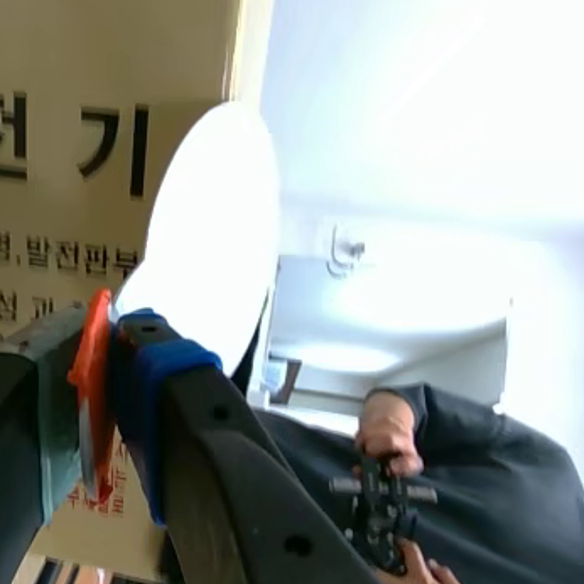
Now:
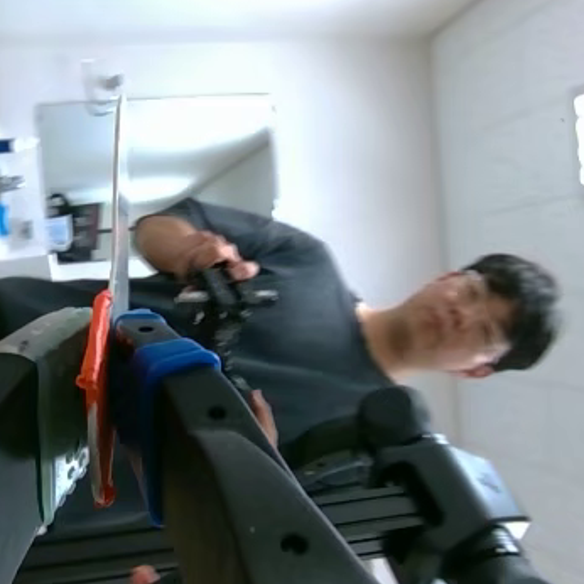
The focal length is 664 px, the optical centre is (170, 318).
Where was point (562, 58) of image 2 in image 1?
out of view
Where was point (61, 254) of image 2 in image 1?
[273, 394]
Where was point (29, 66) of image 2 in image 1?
[283, 221]
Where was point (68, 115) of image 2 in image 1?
[306, 271]
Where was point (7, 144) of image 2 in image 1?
hidden
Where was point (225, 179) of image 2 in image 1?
[446, 363]
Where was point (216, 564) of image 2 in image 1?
on the gripper
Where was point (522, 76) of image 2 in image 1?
out of view
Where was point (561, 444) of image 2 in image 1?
out of view
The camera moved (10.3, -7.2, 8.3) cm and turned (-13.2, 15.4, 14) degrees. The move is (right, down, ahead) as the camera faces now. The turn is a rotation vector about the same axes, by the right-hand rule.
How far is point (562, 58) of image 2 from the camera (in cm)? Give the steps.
Same point in image 1: out of view, so can't triangulate
Depth by eye ≈ 205.0 cm
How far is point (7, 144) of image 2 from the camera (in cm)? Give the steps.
Same point in image 1: hidden, so can't triangulate
Depth by eye ≈ 247.6 cm
